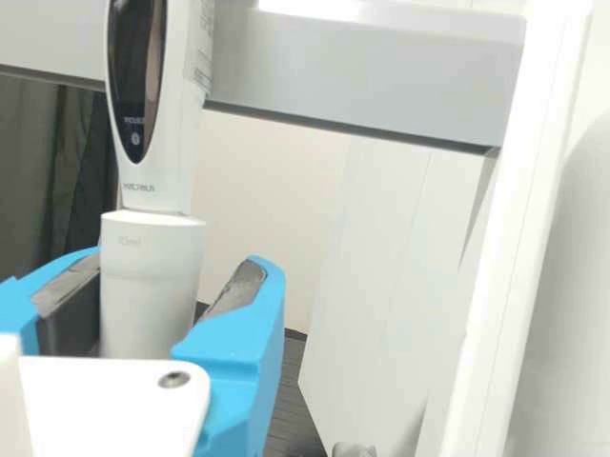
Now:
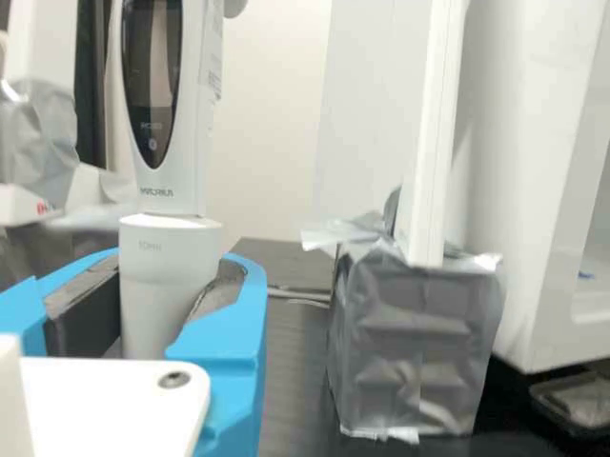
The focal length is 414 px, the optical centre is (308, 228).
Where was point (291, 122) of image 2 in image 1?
[316, 172]
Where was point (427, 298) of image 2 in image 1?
out of view
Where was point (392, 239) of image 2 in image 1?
out of view
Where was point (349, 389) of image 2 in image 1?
out of view
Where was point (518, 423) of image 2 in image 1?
out of view
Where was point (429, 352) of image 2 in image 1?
out of view
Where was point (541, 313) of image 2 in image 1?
out of view
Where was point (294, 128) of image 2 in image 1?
[318, 178]
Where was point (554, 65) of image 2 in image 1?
out of view
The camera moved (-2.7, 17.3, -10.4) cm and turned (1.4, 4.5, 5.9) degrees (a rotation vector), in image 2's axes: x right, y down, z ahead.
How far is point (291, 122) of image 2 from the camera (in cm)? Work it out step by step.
In image 1: (316, 172)
Lens distortion: small
Without the rotation = (316, 172) rotated by (-1.4, -4.5, -5.9) degrees = (278, 183)
Parallax in y = 183 - 122 = 61 px
Pixels from centre = 183 - 228 = -45 px
Depth = (focal length * move down - pixels from centre * move ahead) / parallax = (414 * 17.3 - (-45) * (-10.4)) / 61 = (7162.2 - 468) / 61 = 6694.2 / 61 = 109.7 cm
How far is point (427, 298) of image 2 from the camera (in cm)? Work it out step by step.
In image 1: out of view, so can't triangulate
Estimated depth ~ 25.8 cm
